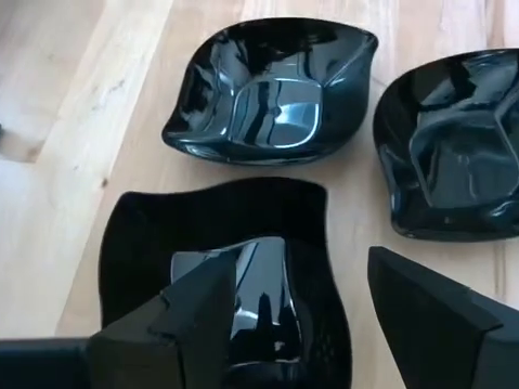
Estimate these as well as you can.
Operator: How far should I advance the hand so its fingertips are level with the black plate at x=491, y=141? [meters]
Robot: Looks like 0.042 meters.
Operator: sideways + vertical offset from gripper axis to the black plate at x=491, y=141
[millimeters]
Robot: Shift 80 millimeters right and 29 millimeters up.
